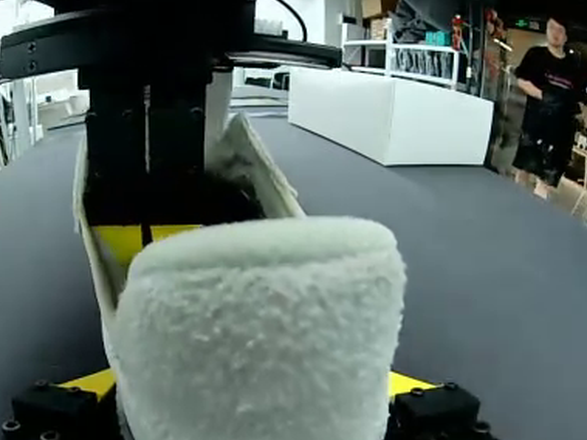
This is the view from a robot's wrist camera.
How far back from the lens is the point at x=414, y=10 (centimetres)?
286.5 cm.
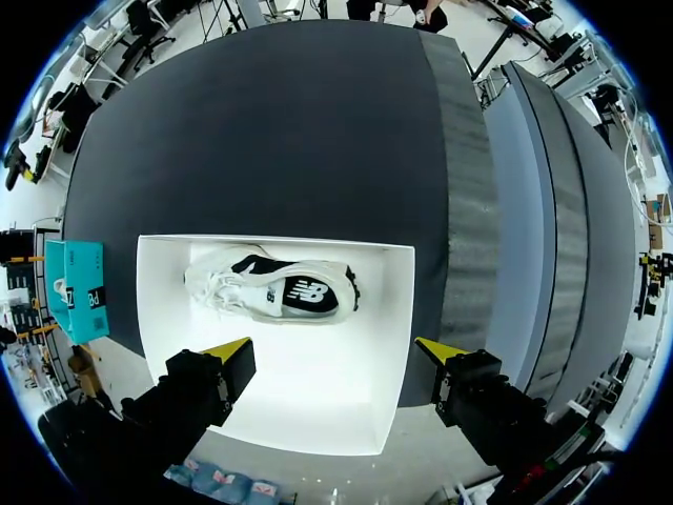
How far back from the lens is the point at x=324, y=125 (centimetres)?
36.1 cm.
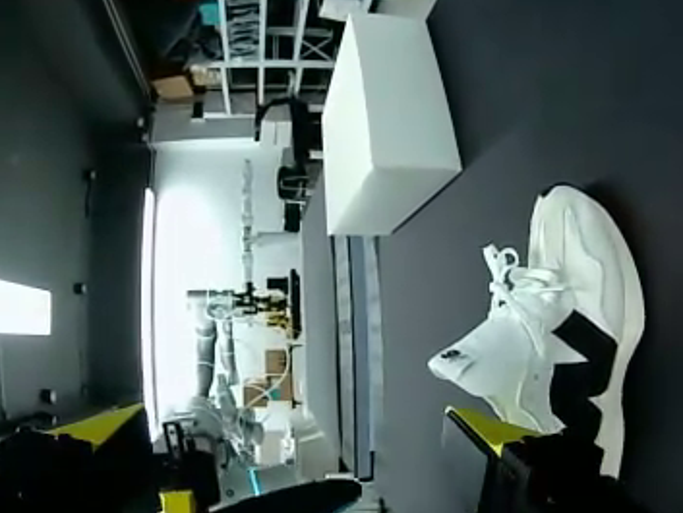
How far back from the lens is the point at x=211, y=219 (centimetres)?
466.3 cm.
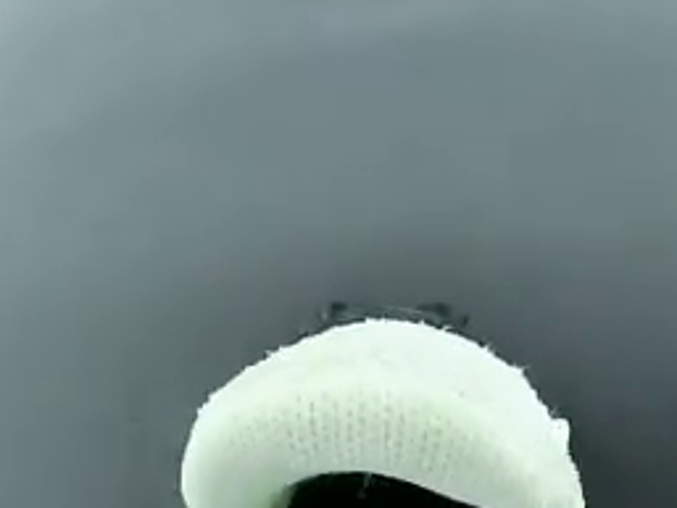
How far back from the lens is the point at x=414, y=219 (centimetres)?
18.2 cm.
